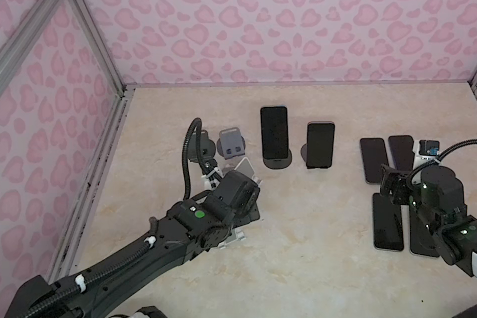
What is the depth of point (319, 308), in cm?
80.6
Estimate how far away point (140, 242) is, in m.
0.518
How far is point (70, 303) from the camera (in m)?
0.423
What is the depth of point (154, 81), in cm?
125.0
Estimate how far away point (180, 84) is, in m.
1.254
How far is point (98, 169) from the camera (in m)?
1.054
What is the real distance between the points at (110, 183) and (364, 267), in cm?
68.8
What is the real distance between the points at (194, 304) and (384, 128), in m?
0.696
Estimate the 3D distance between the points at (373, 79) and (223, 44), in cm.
51.2
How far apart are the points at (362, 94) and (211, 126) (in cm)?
49.2
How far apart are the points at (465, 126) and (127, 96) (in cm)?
107.2
